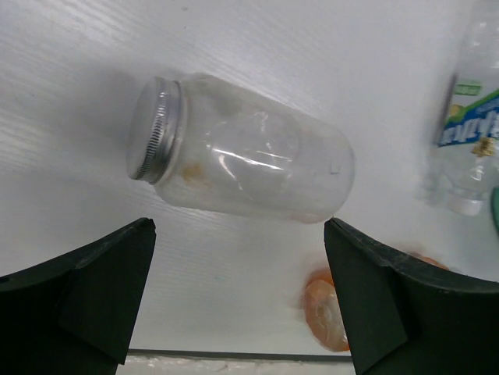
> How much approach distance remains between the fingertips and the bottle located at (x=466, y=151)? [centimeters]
12 cm
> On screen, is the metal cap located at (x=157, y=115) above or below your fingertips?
Above
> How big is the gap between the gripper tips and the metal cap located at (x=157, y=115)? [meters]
0.06 m
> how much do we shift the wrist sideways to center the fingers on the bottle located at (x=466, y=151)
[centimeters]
Right by 20 cm
